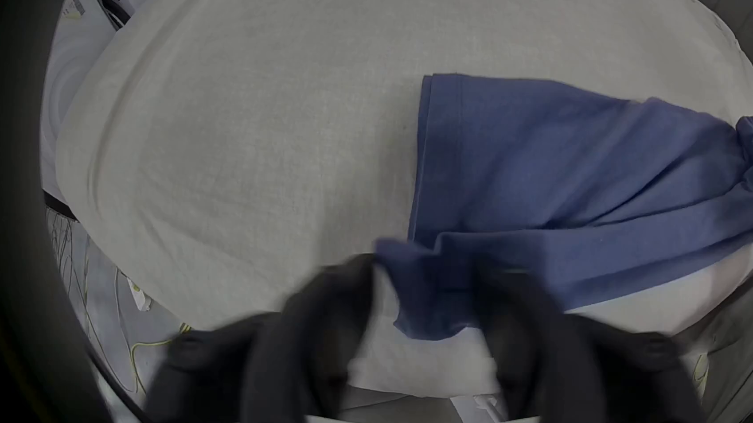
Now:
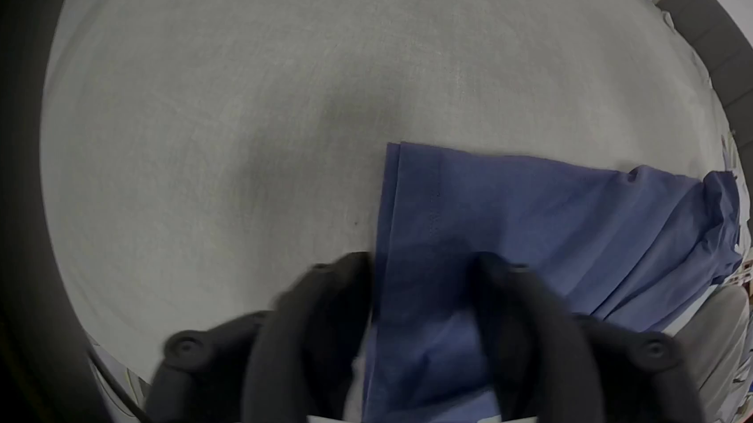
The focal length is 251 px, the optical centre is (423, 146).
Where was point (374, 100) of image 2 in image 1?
[414, 55]
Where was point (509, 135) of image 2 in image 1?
[520, 72]
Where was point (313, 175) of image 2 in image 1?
[373, 100]
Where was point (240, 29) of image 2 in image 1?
[310, 25]
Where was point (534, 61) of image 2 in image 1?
[539, 25]
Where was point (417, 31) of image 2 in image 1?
[441, 13]
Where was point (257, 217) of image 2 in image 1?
[331, 129]
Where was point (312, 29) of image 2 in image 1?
[364, 19]
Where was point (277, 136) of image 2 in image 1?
[346, 81]
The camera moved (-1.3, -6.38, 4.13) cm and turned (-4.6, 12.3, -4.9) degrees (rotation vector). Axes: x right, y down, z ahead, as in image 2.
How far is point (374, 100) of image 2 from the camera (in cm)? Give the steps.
Same point in image 1: (414, 55)
Lens distortion: small
Corrected for the turn = (414, 55) rotated by (4.6, -12.3, 4.9) degrees = (367, 26)
Shift in y = 26 - 100 = -74 px
Pixels from centre = 26 - 146 = -120 px
Depth = (focal length · move down - pixels from centre · move ahead) / shift = (251 · (-6.38) - (-120) · 4.13) / (-74) = (-1601.38 - (-495.6)) / (-74) = -1105.78 / (-74) = 14.9 cm
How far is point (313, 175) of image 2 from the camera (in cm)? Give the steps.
Same point in image 1: (373, 100)
Lens distortion: small
Corrected for the turn = (373, 100) rotated by (4.6, -12.3, 4.9) degrees = (317, 68)
Shift in y = 68 - 175 = -107 px
Pixels from centre = 68 - 146 = -78 px
Depth = (focal length · move down - pixels from centre · move ahead) / shift = (251 · (-6.38) - (-78) · 4.13) / (-107) = (-1601.38 - (-322.14)) / (-107) = -1279.24 / (-107) = 12.0 cm
